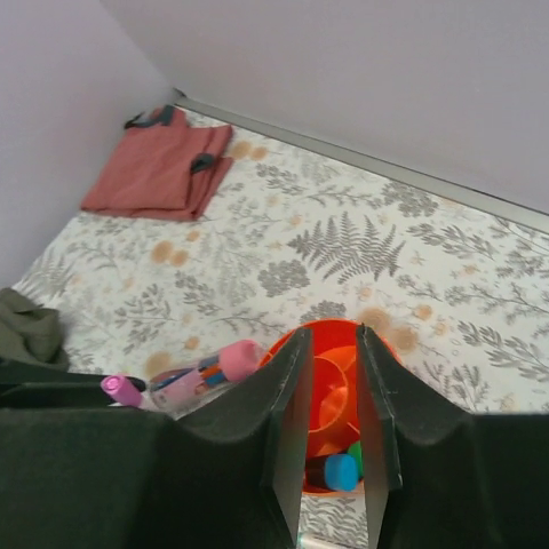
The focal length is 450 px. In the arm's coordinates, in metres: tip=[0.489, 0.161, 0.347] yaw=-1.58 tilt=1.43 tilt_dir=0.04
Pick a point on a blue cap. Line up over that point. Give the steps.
Blue cap: at (341, 466)
Where the gripper would land: (450, 474)
Offset right in the picture ≈ -0.066 m
Offset up in the picture ≈ -0.008 m
Picture right, in the arm's axes = (cos(yaw), sin(yaw)) = (cos(-1.58), sin(-1.58)) = (-0.009, -1.000)
Picture up, in the arm's axes = (-sin(yaw), cos(yaw)) = (1.000, -0.009)
Move = offset right × picture right + offset up × picture up = -0.066 × (-0.009, -1.000) + (-0.008) × (1.000, -0.009) = (-0.007, 0.066) m
Goal = tip + move = (0.489, 0.161) + (-0.007, 0.066) = (0.482, 0.227) m
Length of the move = √((-0.007)² + 0.066²) = 0.066 m
Lined up before moving (within 0.02 m)? 0.066 ≥ 0.02, so no
